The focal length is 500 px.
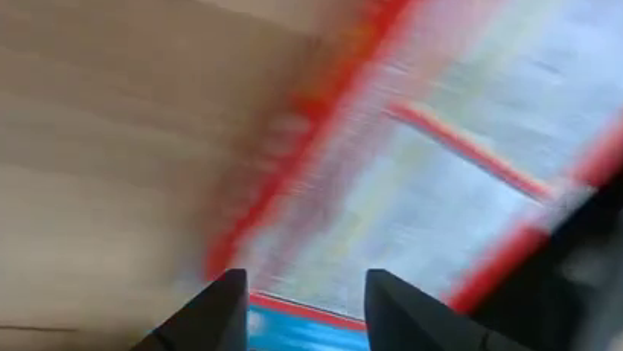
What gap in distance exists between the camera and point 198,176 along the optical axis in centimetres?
12.3

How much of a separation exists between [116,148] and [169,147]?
12mm

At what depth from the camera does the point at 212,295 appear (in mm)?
87

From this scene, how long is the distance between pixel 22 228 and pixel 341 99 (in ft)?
0.273

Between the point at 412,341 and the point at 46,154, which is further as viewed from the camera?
the point at 46,154

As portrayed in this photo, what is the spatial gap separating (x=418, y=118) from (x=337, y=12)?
0.121 ft

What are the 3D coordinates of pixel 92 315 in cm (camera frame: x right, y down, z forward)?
(-6.3, 4.0, 13.6)

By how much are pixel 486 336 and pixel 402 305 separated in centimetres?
1.5

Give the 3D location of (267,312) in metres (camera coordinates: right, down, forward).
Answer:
(-0.014, 0.043, 0.155)

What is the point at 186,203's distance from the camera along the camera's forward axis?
0.414ft

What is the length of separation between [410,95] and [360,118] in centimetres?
1.4

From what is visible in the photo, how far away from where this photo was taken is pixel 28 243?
116mm

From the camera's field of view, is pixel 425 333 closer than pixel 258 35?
Yes

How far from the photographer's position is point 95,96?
10.3 cm

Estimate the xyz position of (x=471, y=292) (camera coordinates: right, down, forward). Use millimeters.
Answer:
(58, 43, 184)

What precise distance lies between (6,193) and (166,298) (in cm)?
5.4

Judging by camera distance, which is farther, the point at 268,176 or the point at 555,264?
the point at 555,264

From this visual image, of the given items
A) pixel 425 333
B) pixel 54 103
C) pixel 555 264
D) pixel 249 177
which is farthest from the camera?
pixel 555 264

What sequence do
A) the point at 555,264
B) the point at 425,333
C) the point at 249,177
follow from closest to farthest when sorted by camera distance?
the point at 425,333
the point at 249,177
the point at 555,264

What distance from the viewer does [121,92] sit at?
0.104m

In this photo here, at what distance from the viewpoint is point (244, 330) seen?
9.0cm

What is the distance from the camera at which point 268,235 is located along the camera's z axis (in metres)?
0.138

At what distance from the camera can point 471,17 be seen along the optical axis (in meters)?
0.122
